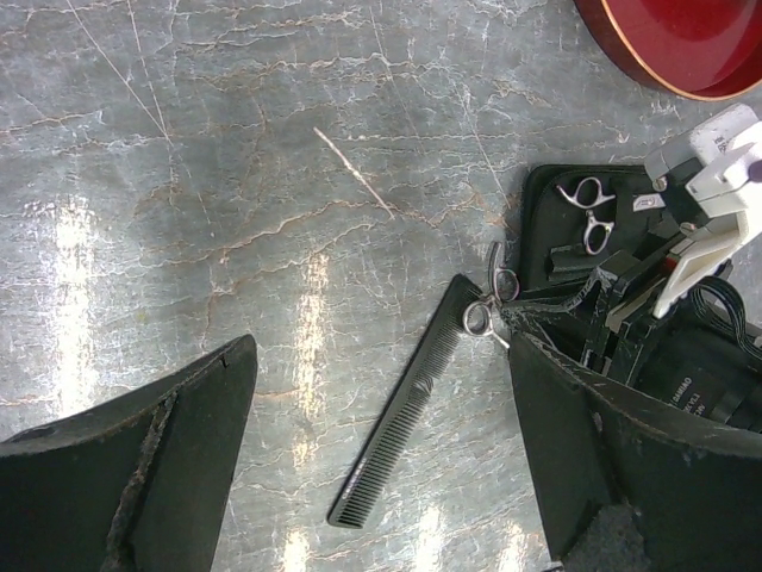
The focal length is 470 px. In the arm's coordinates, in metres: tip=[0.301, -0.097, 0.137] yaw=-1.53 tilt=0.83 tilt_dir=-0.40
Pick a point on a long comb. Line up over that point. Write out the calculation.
Long comb: at (399, 417)
Where the gripper would land: (289, 291)
Error right in the picture ≈ 0.070 m
Error up in the picture ≈ -0.091 m
Picture right, in the arm's axes = (cos(yaw), sin(yaw)) = (cos(-1.53), sin(-1.53)) = (0.041, -0.999)
Picture up, in the arm's axes = (-sin(yaw), cos(yaw)) = (0.999, 0.041)
Move = error right × picture right + error up × picture up = 0.070 × (0.041, -0.999) + (-0.091) × (0.999, 0.041) = (-0.088, -0.074) m
Target = tip + move = (0.301, -0.097) + (-0.088, -0.074) = (0.213, -0.171) m
Distance to move = √((-0.088)² + (-0.074)²) = 0.115 m
Lined up to begin with (within 0.02 m)? 0.115 ≥ 0.02, so no
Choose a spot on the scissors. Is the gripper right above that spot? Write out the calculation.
Scissors: at (494, 298)
Where the gripper would land: (289, 291)
Error right in the picture ≈ 0.143 m
Error up in the picture ≈ -0.016 m
Picture right, in the arm's axes = (cos(yaw), sin(yaw)) = (cos(-1.53), sin(-1.53)) = (0.041, -0.999)
Picture up, in the arm's axes = (-sin(yaw), cos(yaw)) = (0.999, 0.041)
Move = error right × picture right + error up × picture up = 0.143 × (0.041, -0.999) + (-0.016) × (0.999, 0.041) = (-0.010, -0.144) m
Target = tip + move = (0.301, -0.097) + (-0.010, -0.144) = (0.291, -0.241) m
Distance to move = √((-0.010)² + (-0.144)²) = 0.144 m
Lined up (within 0.02 m)? 0.144 ≥ 0.02, so no
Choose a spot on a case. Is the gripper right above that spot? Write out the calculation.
Case: at (560, 215)
Where the gripper would land: (289, 291)
Error right in the picture ≈ 0.192 m
Error up in the picture ≈ 0.041 m
Picture right, in the arm's axes = (cos(yaw), sin(yaw)) = (cos(-1.53), sin(-1.53)) = (0.041, -0.999)
Picture up, in the arm's axes = (-sin(yaw), cos(yaw)) = (0.999, 0.041)
Move = error right × picture right + error up × picture up = 0.192 × (0.041, -0.999) + 0.041 × (0.999, 0.041) = (0.049, -0.190) m
Target = tip + move = (0.301, -0.097) + (0.049, -0.190) = (0.350, -0.287) m
Distance to move = √(0.049² + (-0.190)²) = 0.196 m
Lined up (within 0.02 m)? 0.196 ≥ 0.02, so no
